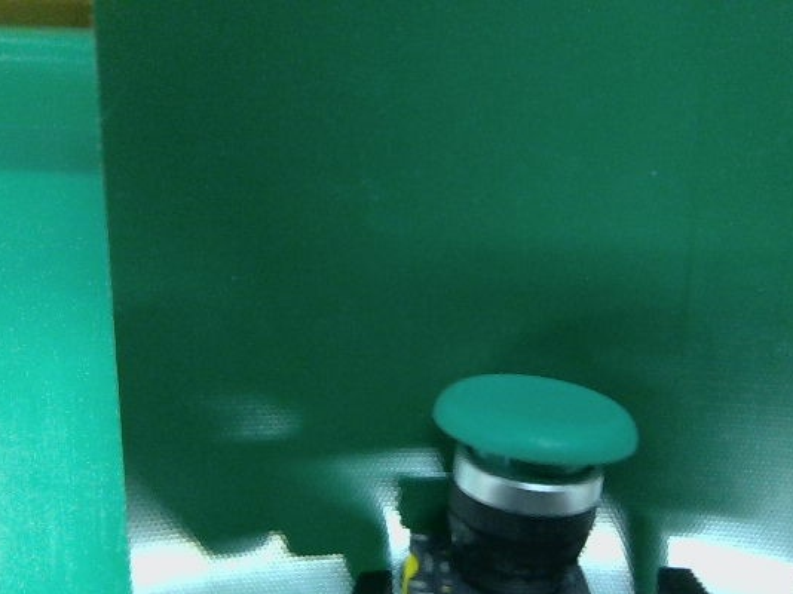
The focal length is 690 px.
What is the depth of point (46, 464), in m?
0.21
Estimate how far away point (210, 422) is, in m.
0.14
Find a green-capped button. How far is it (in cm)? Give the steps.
Pixel: (533, 419)
Opposite edges: (435, 403), (637, 436)
Apparent size = sqrt((637 - 435)^2 + (436 - 403)^2) = 205 px
True size ≈ 4.1 cm
Distance from the camera = focal length * true size / apparent size = 690 * 4.1 / 205 = 13.8 cm
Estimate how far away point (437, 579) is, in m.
0.13
